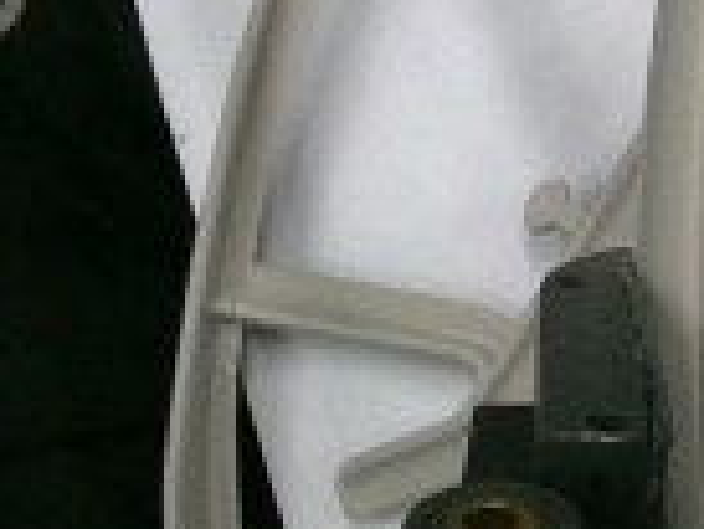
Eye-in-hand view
The spot at pixel (53,79) is how far from the camera?
(1) 14.5 inches
(2) 9.3 inches
-> 1
how far away is the spot at pixel (105,69) from the spot at pixel (136,372)
(1) 7.2 inches
(2) 5.0 inches
(3) 3.5 inches
(4) 10.3 inches
-> 2
In this picture, how far from the camera is the spot at pixel (244,372)?
(1) 14.9 inches
(2) 8.0 inches
(3) 27.8 inches
-> 2
Which is closer to the camera if you compare the spot at pixel (136,372) and the spot at pixel (105,69)?
(1) the spot at pixel (105,69)
(2) the spot at pixel (136,372)
-> 2
Hey, which is nearer the camera, the spot at pixel (691,511) or the spot at pixel (295,161)?
(1) the spot at pixel (691,511)
(2) the spot at pixel (295,161)
-> 1
